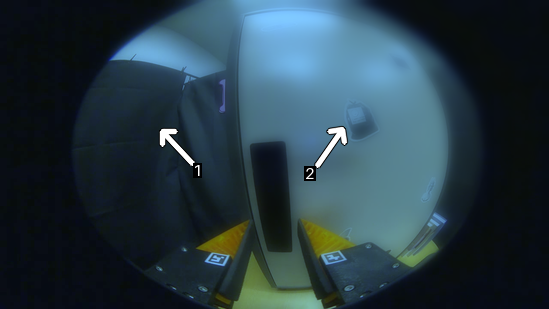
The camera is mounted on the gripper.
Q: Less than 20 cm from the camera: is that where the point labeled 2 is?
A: Yes.
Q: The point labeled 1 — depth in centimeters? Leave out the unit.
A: 64.4
